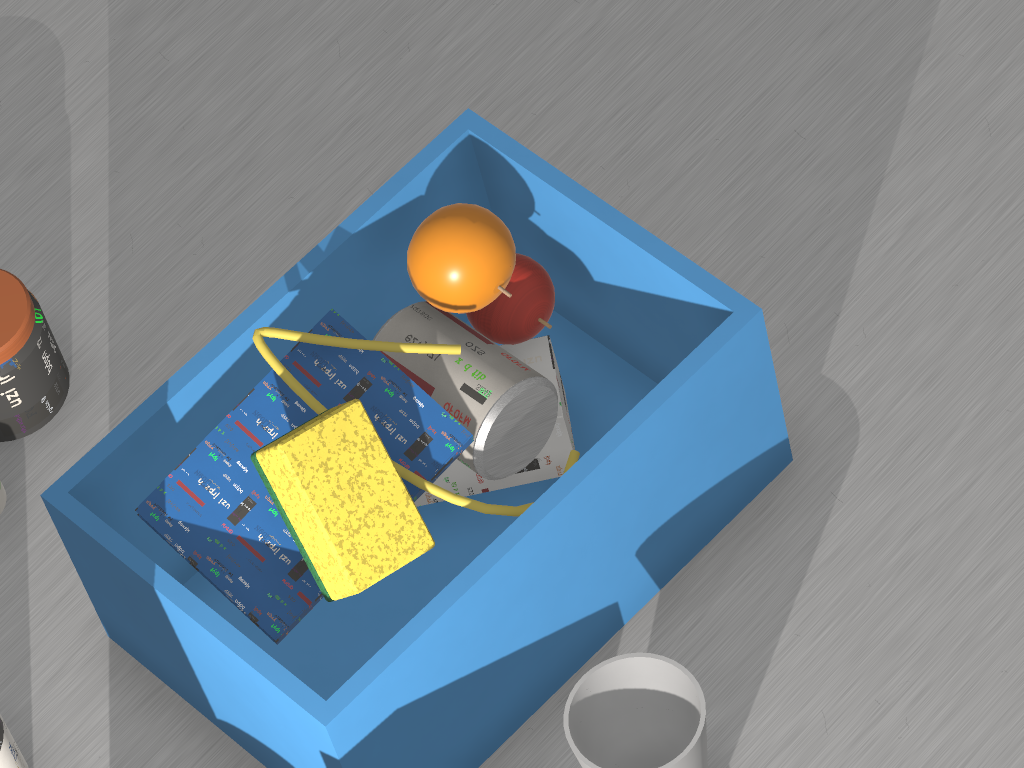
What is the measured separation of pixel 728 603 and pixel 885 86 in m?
0.423

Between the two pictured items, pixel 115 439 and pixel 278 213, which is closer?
pixel 115 439

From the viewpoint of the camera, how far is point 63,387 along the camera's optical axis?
9.140ft

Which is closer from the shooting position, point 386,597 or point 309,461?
point 309,461

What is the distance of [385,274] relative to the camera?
2674 millimetres

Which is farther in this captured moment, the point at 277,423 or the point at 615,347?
the point at 615,347

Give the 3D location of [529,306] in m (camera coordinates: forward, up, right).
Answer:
(2.644, 0.050, 0.011)

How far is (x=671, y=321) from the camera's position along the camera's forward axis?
262.5 cm

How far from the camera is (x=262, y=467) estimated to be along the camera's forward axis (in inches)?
98.07

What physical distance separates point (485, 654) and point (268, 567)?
0.474ft

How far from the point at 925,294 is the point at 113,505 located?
22.04 inches

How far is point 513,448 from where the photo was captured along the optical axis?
258.7 centimetres

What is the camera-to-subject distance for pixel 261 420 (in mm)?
2554

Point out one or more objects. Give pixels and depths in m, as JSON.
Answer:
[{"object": "sponge", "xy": [343, 500], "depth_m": 2.482}]

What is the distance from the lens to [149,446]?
2.582m

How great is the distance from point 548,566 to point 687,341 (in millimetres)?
203

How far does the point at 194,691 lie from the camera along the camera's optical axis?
260.9 cm

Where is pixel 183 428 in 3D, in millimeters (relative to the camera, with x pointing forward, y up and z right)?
(2599, -28, -207)
